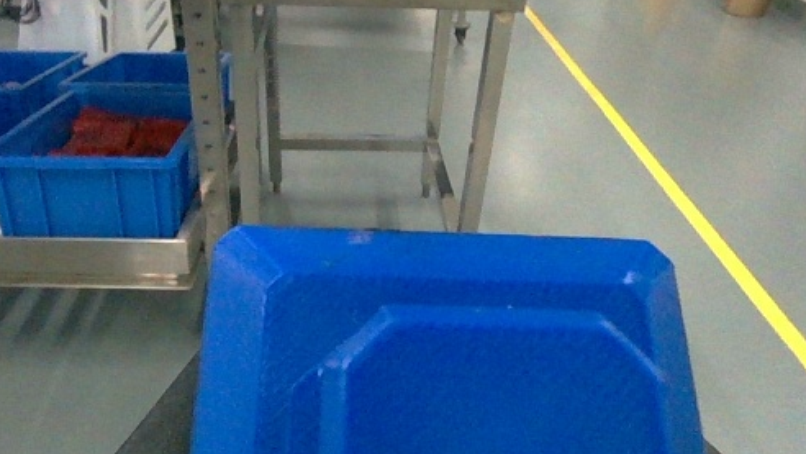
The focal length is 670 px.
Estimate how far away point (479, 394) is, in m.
0.063
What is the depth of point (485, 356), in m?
0.062
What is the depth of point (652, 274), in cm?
6.9
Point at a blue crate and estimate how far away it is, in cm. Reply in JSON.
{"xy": [369, 341], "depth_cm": 6.0}
